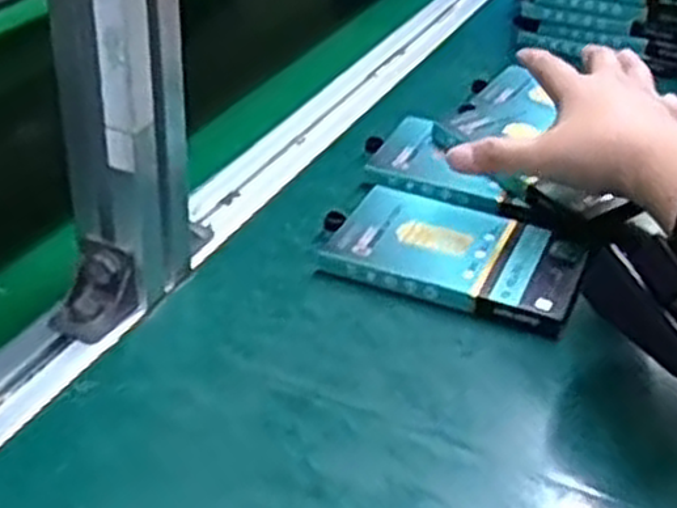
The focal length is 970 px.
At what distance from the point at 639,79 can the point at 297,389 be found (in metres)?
0.262

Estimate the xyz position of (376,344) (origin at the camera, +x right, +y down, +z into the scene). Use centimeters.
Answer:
(1.9, 4.6, 49.2)

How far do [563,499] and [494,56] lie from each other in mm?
440

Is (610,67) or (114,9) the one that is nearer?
(114,9)

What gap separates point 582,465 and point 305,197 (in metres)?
0.250

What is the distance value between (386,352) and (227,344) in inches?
3.13

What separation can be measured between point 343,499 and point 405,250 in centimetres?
16.6

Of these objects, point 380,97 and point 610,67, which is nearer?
point 610,67

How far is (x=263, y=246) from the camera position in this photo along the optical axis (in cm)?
55.9

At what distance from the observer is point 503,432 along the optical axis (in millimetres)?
441

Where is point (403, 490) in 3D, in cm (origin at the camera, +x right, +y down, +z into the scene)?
(2.8, 10.0, 41.4)

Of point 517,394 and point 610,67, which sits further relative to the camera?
point 610,67

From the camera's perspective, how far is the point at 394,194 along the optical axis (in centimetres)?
58.3

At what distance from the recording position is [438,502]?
0.407 meters

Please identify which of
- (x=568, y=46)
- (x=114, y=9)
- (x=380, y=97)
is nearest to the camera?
(x=114, y=9)

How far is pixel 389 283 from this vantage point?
20.49 inches

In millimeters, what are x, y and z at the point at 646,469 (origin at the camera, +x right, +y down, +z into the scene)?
(140, 98, 435)

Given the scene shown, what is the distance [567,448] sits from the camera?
43.7 cm

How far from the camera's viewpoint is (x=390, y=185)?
1.962 ft

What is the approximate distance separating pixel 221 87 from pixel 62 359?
921 mm

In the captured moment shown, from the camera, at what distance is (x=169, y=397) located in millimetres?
459

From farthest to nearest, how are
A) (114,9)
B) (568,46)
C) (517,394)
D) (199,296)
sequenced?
(568,46) → (199,296) → (517,394) → (114,9)

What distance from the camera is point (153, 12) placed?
0.432 meters
